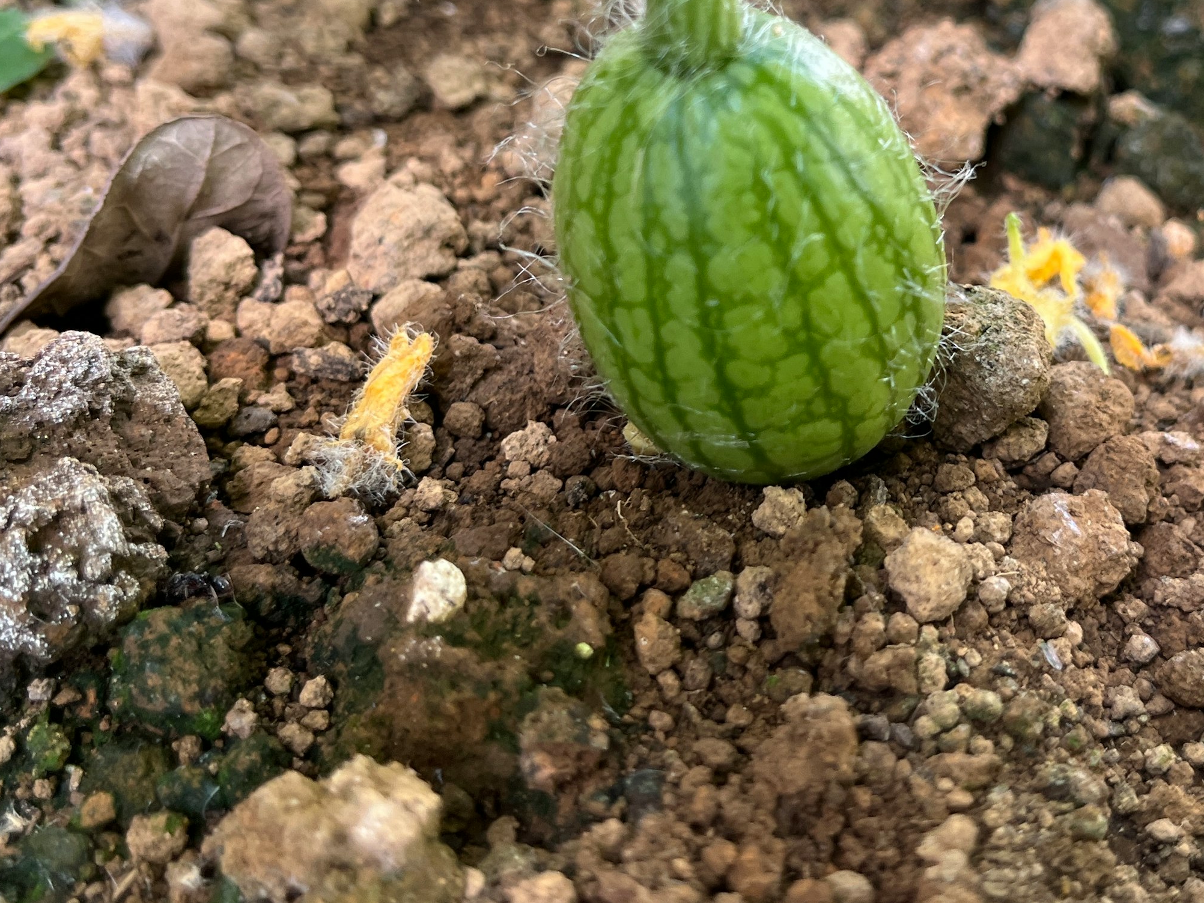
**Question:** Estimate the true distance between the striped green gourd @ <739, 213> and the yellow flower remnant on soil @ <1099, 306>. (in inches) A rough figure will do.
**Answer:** 2 in

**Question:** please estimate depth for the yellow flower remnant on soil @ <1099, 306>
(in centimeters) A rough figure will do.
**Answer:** 19 cm

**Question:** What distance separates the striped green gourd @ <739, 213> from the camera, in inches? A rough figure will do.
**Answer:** 6 in

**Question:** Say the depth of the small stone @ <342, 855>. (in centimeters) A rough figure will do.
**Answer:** 13 cm

